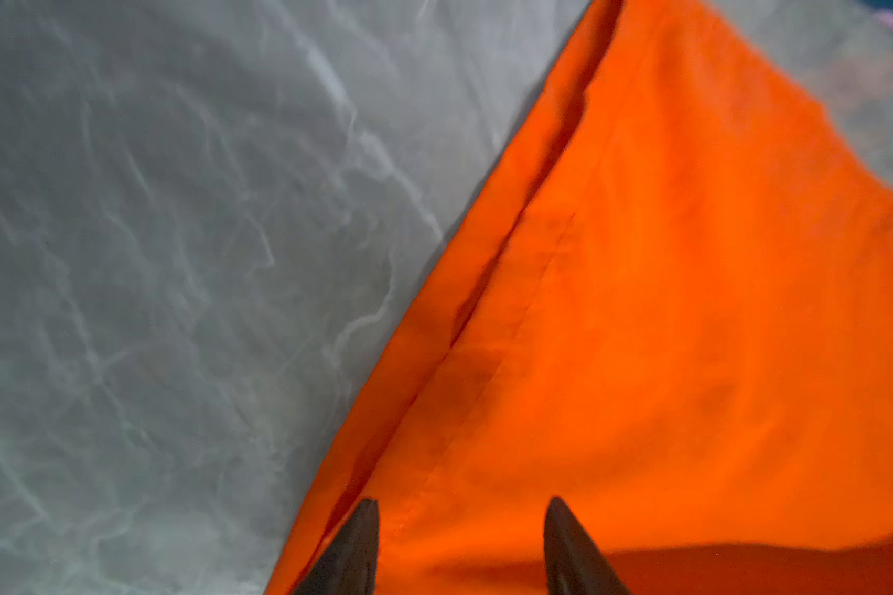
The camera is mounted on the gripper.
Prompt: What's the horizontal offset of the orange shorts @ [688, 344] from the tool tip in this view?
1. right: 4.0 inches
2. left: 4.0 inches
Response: 1. right: 4.0 inches

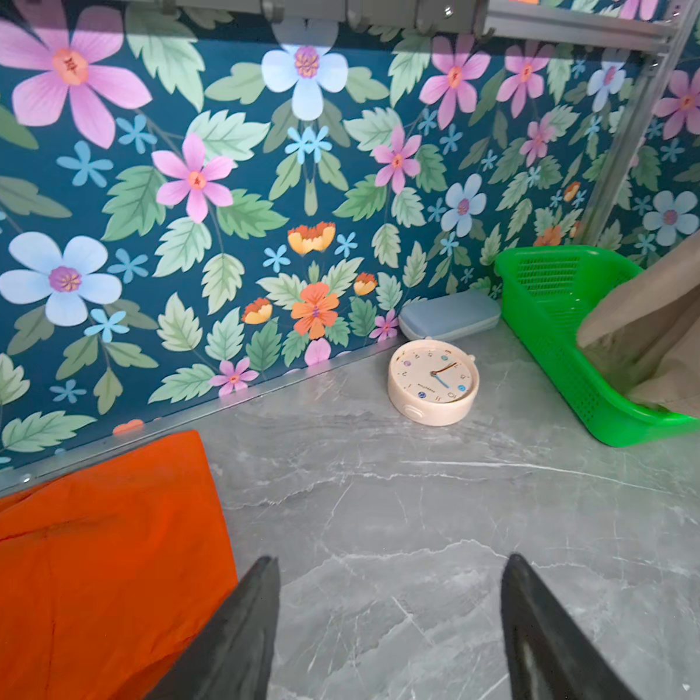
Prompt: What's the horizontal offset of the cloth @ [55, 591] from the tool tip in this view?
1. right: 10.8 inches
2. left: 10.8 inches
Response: 2. left: 10.8 inches

